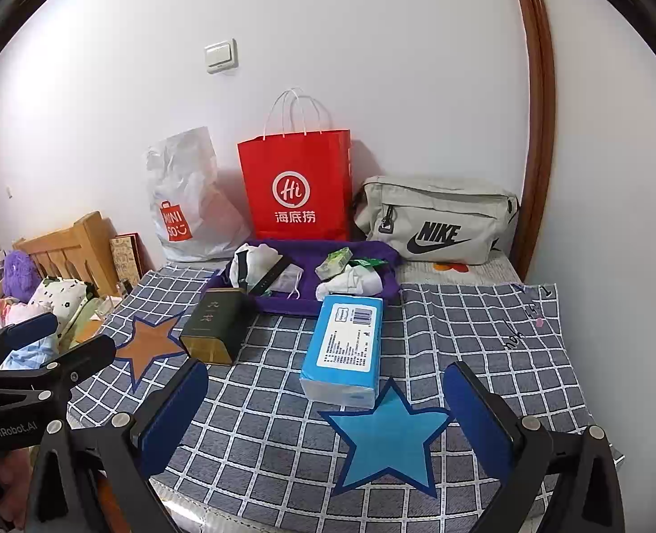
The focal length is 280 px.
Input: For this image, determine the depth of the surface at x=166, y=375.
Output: 14.1 inches
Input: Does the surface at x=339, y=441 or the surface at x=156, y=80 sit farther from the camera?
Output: The surface at x=156, y=80
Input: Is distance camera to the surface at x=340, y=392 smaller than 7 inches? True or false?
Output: False
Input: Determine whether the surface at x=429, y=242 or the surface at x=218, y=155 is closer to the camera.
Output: The surface at x=429, y=242
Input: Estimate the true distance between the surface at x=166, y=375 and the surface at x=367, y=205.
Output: 20.9 inches
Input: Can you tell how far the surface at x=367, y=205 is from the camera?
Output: 24.3 inches
